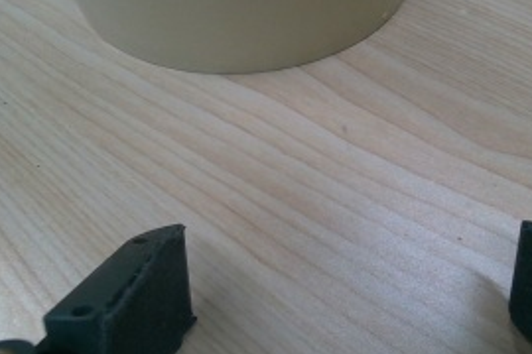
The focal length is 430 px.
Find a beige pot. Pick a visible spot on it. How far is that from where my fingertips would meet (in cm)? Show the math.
Where the fingertips would meet: pixel (348, 241), depth ≈ 11.2 cm
Beige pot: pixel (223, 26), depth ≈ 12.5 cm
Ahead = object depth − fingertip depth = 12.5 − 11.2 = 1.3 cm
Right of the fingertips ≈ -3.6 cm
Down from the fingertips ≈ -6.2 cm
Total distance = √(ahead² + right² + down²) = √(1.3² + (-3.6)² + (-6.2)²) = 7.3 cm
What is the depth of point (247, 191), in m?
0.119
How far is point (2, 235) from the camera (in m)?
0.113
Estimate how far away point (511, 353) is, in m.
0.098
